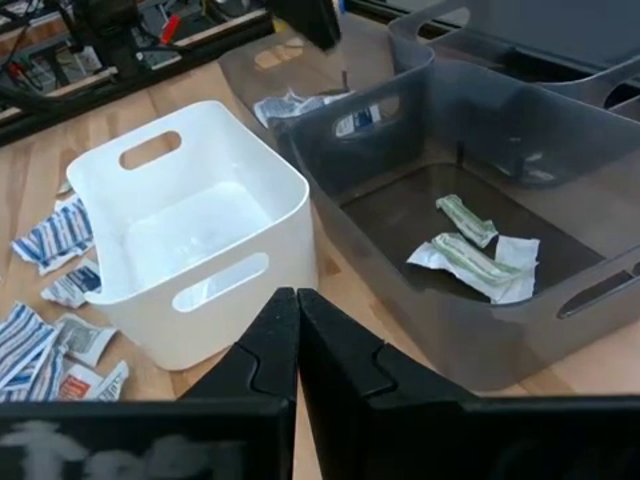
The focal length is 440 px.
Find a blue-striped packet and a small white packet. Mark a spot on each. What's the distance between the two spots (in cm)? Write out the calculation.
Blue-striped packet: at (8, 347), depth: about 31.4 cm
Small white packet: at (86, 338), depth: about 30.7 cm
Difference across the image: about 6.1 cm
Depth difference = 31.4 - 30.7 = 0.7 cm
Straight-line distance = sqrt(difference across the image^2 + depth difference^2) = sqrt(6.1^2 + 0.7^2) = 6.1 cm
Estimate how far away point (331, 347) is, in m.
0.075
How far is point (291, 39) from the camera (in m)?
0.465
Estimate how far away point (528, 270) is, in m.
0.249
